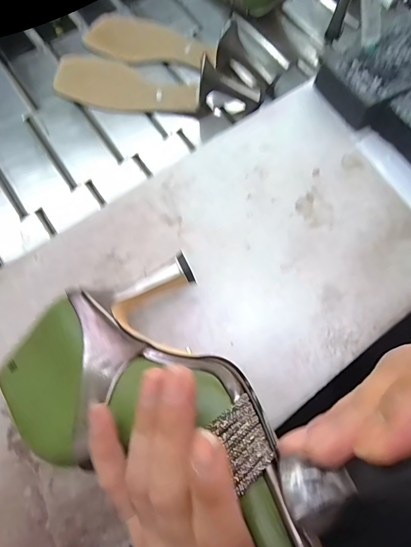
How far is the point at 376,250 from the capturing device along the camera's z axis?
0.341 metres

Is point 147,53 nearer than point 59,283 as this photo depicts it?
No

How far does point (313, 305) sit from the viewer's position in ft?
1.058

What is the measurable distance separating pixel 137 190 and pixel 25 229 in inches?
5.64

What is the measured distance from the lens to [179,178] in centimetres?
36.5

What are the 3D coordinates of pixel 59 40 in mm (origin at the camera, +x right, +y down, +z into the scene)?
(-202, -322, 504)

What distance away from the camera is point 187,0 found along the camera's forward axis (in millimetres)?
538

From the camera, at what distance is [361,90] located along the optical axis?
14.45 inches

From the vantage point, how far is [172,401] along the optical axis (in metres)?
0.157

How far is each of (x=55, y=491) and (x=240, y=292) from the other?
0.692ft

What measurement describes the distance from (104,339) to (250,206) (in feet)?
0.623

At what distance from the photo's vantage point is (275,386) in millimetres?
303

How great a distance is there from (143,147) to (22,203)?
6.09 inches

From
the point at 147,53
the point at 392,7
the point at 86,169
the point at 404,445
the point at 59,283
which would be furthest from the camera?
the point at 392,7

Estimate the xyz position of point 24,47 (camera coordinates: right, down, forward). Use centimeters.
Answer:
(-24.9, -31.1, 50.3)

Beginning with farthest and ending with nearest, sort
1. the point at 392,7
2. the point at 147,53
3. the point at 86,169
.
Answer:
1. the point at 392,7
2. the point at 147,53
3. the point at 86,169

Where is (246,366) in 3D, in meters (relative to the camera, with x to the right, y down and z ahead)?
(0.035, 0.078, 0.308)

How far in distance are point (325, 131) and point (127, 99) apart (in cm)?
24.7

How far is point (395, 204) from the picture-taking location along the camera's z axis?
0.356m

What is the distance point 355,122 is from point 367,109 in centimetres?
1.7

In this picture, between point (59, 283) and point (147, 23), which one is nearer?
point (59, 283)

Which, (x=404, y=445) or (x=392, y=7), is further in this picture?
(x=392, y=7)

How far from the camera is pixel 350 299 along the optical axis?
0.325 meters
